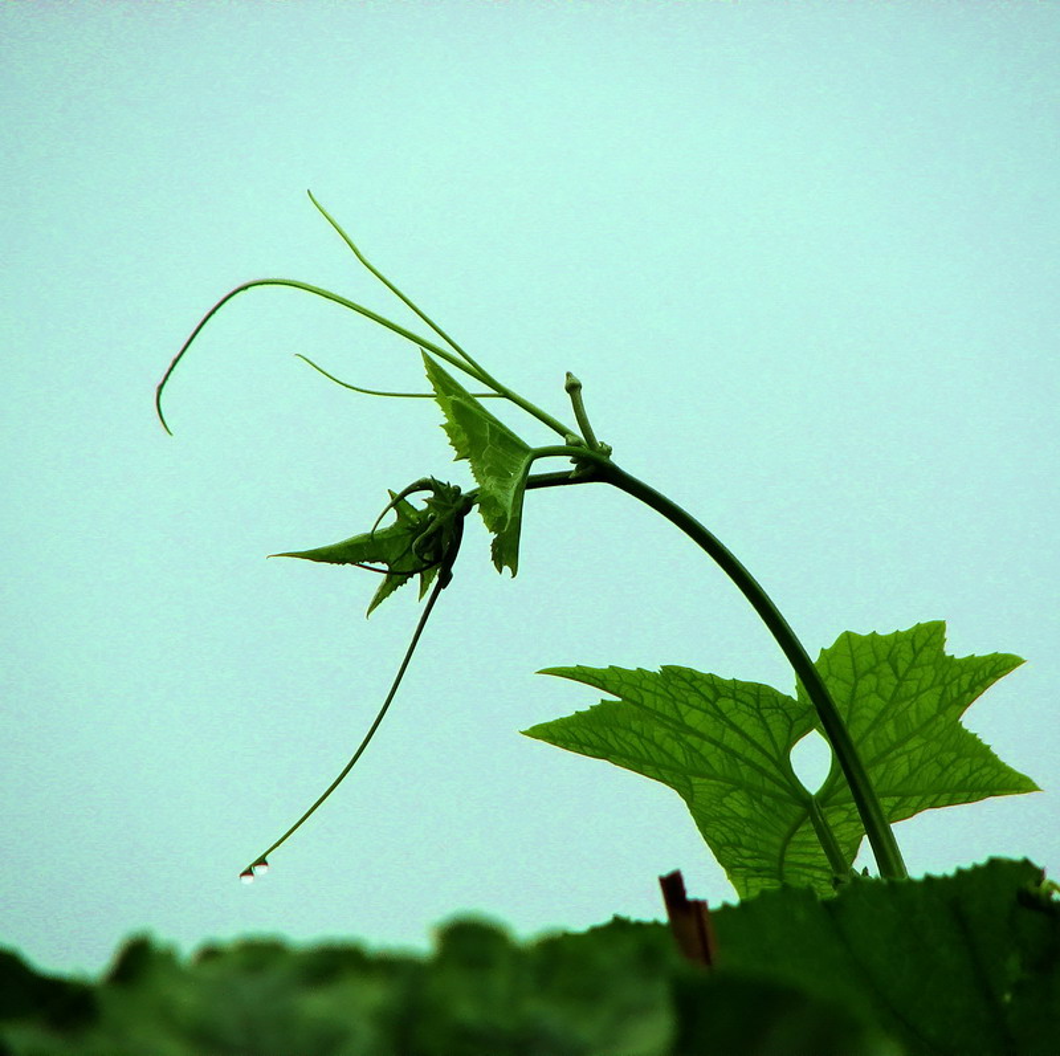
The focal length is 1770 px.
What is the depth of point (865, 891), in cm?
39.0
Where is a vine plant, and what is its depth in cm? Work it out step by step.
Location: (672, 702)
Opposite edges: (208, 318), (910, 815)
Apparent size = √((910 − 208)² + (815 − 318)²) = 860 px
True size ≈ 29.4 cm
Distance from the camera = focal length × true size ÷ apparent size = 1770 × 29.4 ÷ 860 = 60.5 cm
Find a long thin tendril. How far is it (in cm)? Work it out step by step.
Location: (388, 700)
Opposite edges: (248, 877), (468, 506)
Apparent size = √((468 − 248)² + (877 − 506)²) = 431 px
True size ≈ 13.3 cm
Distance from the camera = focal length × true size ÷ apparent size = 1770 × 13.3 ÷ 431 = 54.6 cm
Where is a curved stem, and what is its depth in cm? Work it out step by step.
Location: (790, 652)
Opposite edges: (607, 461), (905, 875)
Apparent size = √((905 − 607)² + (875 − 461)²) = 510 px
True size ≈ 15.5 cm
Distance from the camera = focal length × true size ÷ apparent size = 1770 × 15.5 ÷ 510 = 53.8 cm
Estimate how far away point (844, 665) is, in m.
0.620
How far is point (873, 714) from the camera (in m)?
0.612
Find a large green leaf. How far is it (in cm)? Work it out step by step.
Location: (763, 734)
Opposite edges: (529, 734), (1022, 774)
Apparent size = √((1022 − 529)² + (774 − 734)²) = 495 px
True size ≈ 17.1 cm
Distance from the camera = focal length × true size ÷ apparent size = 1770 × 17.1 ÷ 495 = 61.1 cm
